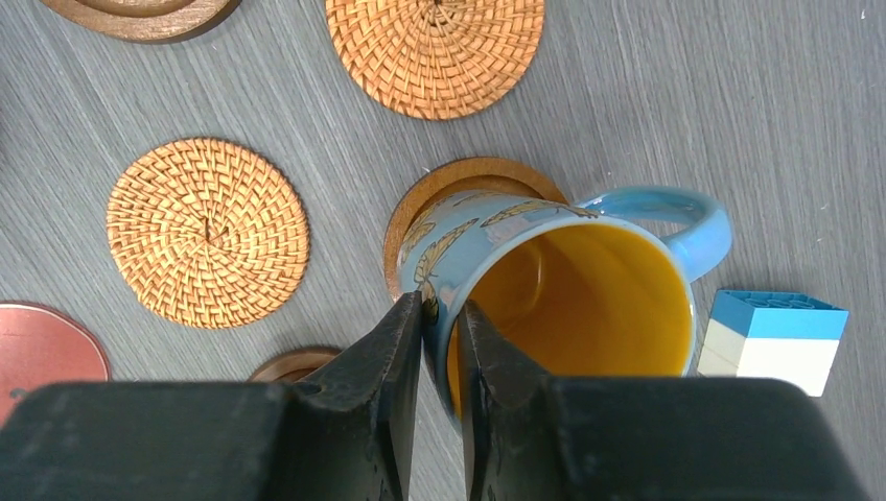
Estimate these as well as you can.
If I crop the image to keep only what lies right of the gripper, will the blue mug still be in the crop? Answer: Yes
If the blue mug were pushed sideways toward the image's nearest edge, would it go left or right? Answer: Right
If the frame stays fixed, which way must the picture move to put the woven straw coaster at (x=207, y=221) in the centre, right or left? Answer: Right
